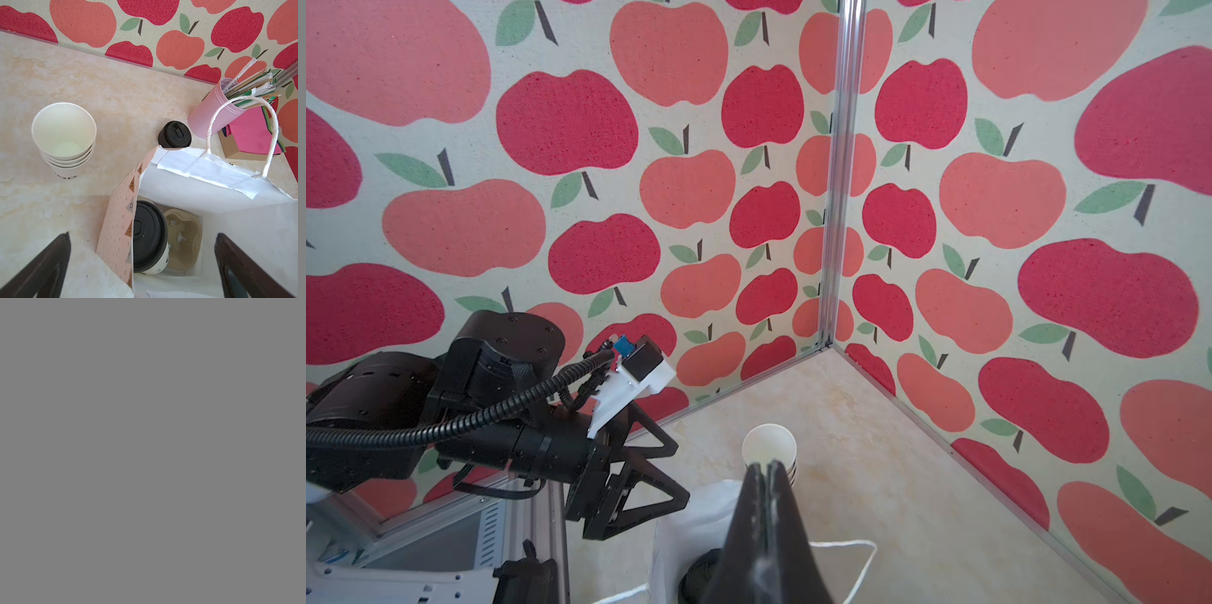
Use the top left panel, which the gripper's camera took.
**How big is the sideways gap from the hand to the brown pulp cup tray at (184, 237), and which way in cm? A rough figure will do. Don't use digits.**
Ten centimetres right.

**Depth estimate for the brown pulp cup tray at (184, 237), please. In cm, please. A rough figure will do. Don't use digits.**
Thirty-eight centimetres.

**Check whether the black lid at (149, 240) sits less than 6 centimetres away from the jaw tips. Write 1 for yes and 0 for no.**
0

